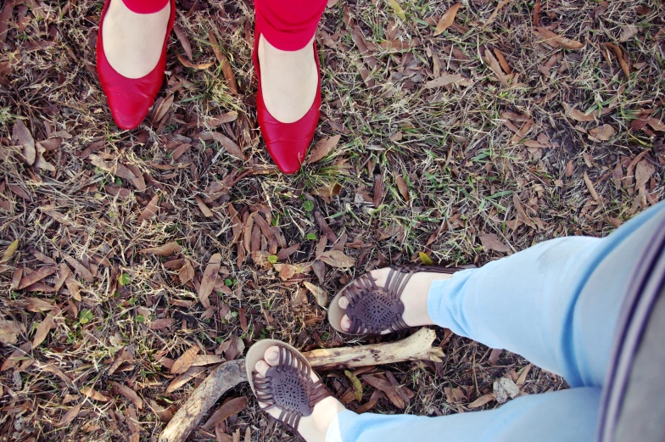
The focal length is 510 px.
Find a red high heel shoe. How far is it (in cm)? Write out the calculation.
Position in the image: (286, 133)
Edge pixels: (255, 28), (294, 172)
Size in pixels = √((294 − 255)² + (172 − 28)²) = 149 px
True size ≈ 21.5 cm
Depth = focal length × true size / size in pixels = 510 × 21.5 / 149 = 73.6 cm
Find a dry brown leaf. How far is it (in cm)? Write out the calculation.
Position in the image: (223, 64)
Edge pixels: (209, 31), (237, 94)
Size in pixels = √((237 − 209)² + (94 − 31)²) = 69 px
True size ≈ 10.2 cm
Depth = focal length × true size / size in pixels = 510 × 10.2 / 69 = 75.4 cm
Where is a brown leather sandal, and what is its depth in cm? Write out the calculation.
Position in the image: (377, 301)
Edge pixels: (332, 325), (462, 267)
Size in pixels = √((462 − 332)² + (325 − 267)²) = 142 px
True size ≈ 21.2 cm
Depth = focal length × true size / size in pixels = 510 × 21.2 / 142 = 76.1 cm
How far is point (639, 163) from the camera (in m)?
0.823
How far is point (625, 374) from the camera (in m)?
0.341
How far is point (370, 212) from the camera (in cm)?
78.2
